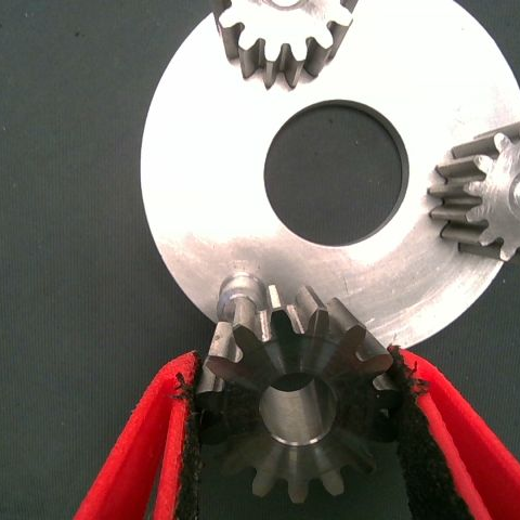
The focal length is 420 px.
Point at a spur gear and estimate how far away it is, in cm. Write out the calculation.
Pixel: (517, 192)
Edge pixels: (515, 125), (515, 257)
Size in the image = 257 - 125 = 132 px
True size ≈ 3.8 cm
Depth = focal length * true size / size in the image = 420 * 3.8 / 132 = 12.1 cm
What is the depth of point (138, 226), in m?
0.15
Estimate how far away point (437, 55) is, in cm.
14.2
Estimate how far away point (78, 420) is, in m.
0.17
